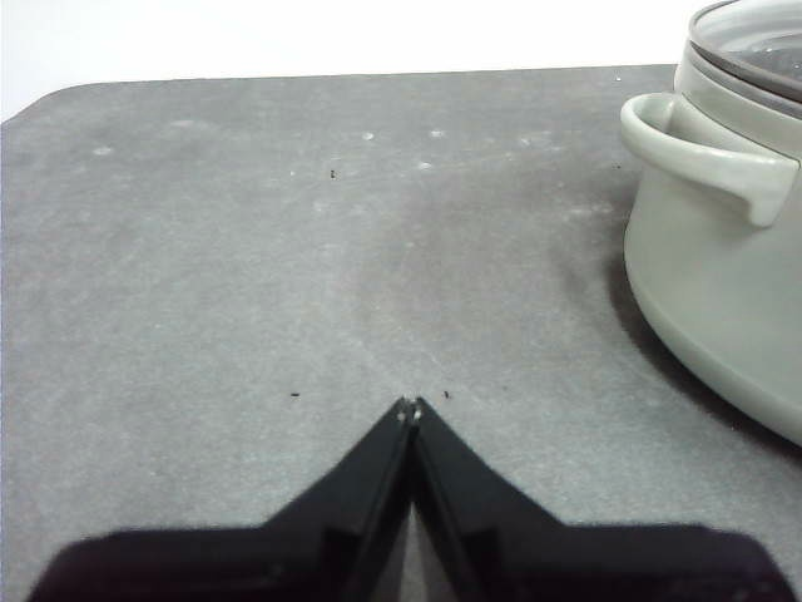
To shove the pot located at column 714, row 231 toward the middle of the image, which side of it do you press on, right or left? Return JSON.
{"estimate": "right"}
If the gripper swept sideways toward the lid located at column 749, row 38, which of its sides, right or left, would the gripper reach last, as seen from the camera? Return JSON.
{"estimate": "right"}
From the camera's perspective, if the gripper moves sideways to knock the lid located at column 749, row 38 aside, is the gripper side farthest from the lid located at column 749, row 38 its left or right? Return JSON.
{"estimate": "left"}
